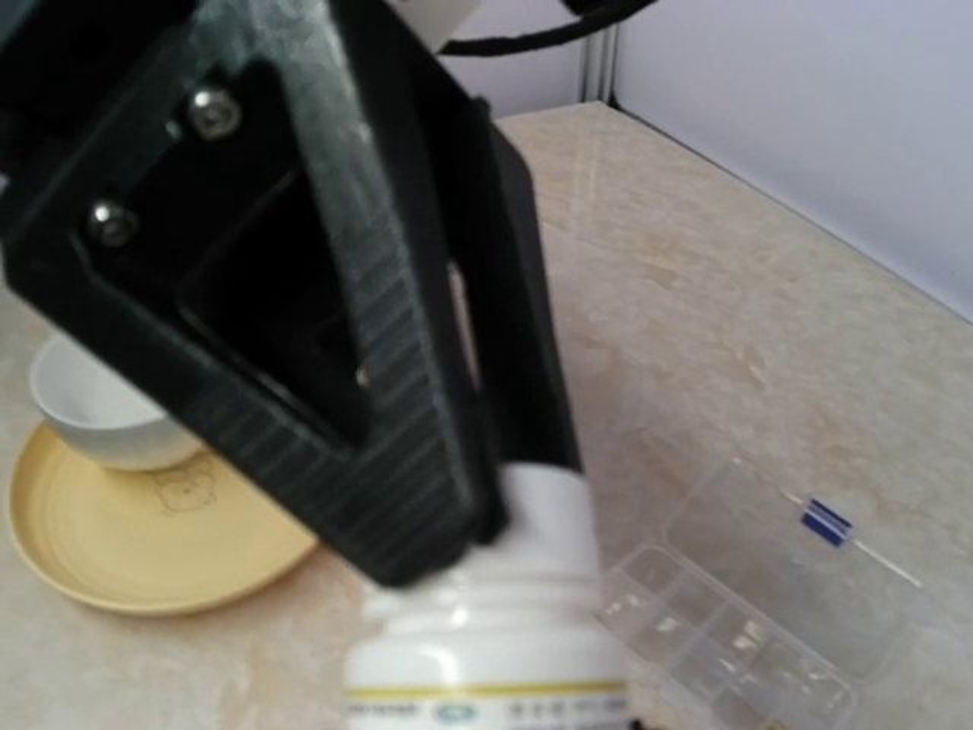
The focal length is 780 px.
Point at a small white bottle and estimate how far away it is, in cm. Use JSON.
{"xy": [494, 645], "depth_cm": 7.4}
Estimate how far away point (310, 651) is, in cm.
34.7
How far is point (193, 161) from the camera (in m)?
0.095
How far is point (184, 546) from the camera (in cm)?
38.3
